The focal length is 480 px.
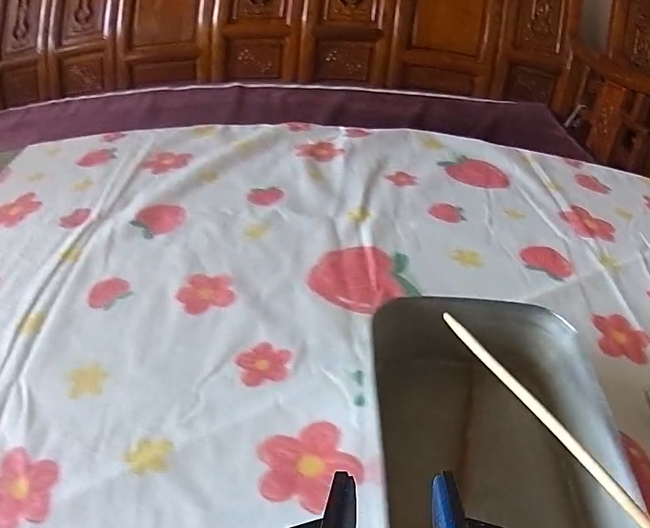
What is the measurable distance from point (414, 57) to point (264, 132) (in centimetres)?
72.2

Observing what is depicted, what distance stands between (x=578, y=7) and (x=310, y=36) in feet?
2.314

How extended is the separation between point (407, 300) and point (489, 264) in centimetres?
15.7

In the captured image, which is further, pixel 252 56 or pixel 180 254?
pixel 252 56

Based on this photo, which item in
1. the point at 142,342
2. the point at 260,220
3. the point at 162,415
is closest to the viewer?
the point at 162,415

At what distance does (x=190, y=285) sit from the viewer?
0.350 m

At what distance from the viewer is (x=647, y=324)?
1.122 ft

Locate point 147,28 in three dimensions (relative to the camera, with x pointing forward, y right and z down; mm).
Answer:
(1111, -479, -638)

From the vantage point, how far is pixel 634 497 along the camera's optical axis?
16.8 cm

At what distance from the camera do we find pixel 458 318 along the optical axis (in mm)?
270

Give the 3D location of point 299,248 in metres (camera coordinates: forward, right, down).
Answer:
(0.391, -0.021, -0.013)

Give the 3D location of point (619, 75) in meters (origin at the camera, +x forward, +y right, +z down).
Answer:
(0.843, 0.597, -0.442)

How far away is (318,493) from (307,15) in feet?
3.776

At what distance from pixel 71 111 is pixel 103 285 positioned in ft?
3.018

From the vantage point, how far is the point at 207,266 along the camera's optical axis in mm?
369

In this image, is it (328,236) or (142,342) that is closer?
(142,342)

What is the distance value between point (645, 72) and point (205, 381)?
141.8 centimetres

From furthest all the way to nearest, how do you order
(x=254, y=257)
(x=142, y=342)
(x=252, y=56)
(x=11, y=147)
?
(x=252, y=56) > (x=11, y=147) > (x=254, y=257) > (x=142, y=342)

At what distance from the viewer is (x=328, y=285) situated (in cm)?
35.6

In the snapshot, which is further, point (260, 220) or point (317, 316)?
point (260, 220)

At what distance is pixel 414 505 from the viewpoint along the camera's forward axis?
0.218 m

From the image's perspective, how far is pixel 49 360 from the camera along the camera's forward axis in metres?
0.289

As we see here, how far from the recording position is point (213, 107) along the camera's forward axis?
986 mm
